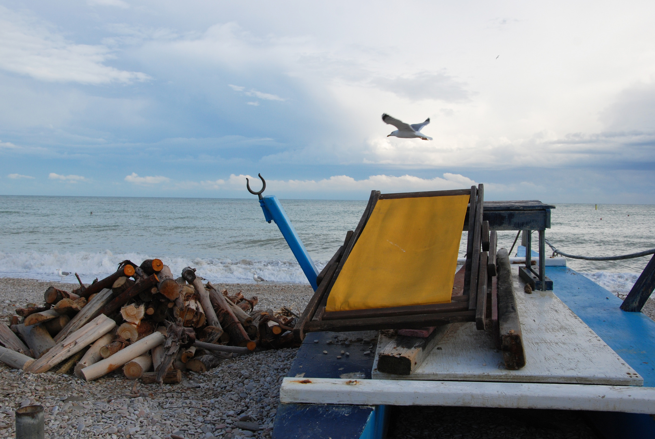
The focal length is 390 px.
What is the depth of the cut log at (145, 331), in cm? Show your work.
Edge pixels: (142, 319), (142, 338)
Actual size ~ 20.6 cm
Size in pixels = 338 - 319 = 19 px
Depth = focal length * actual size / size in pixels = 390 * 20.6 / 19 = 422.8 cm
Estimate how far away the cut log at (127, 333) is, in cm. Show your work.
Edge pixels: (116, 333), (138, 333)
Actual size ~ 23.1 cm
Size in pixels = 138 - 116 = 22 px
Depth = focal length * actual size / size in pixels = 390 * 23.1 / 22 = 409.5 cm
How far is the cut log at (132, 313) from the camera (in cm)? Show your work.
Edge pixels: (120, 311), (145, 311)
Actual size ~ 26.3 cm
Size in pixels = 145 - 120 = 25 px
Depth = focal length * actual size / size in pixels = 390 * 26.3 / 25 = 410.3 cm
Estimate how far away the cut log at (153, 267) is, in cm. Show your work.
Edge pixels: (139, 266), (163, 266)
Actual size ~ 26.0 cm
Size in pixels = 163 - 139 = 24 px
Depth = focal length * actual size / size in pixels = 390 * 26.0 / 24 = 422.5 cm
